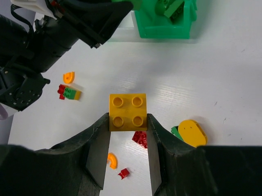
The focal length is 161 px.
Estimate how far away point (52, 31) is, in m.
0.250
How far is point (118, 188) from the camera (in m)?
0.421
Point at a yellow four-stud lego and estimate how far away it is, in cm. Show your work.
Pixel: (128, 107)
Edges: (127, 93), (128, 131)
Size in pixels = √((128 - 127)² + (131 - 93)²) = 38 px
Physical size ≈ 3.1 cm
Depth = focal length · physical size / size in pixels = 161 · 3.1 / 38 = 13.1 cm
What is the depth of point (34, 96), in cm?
30.0
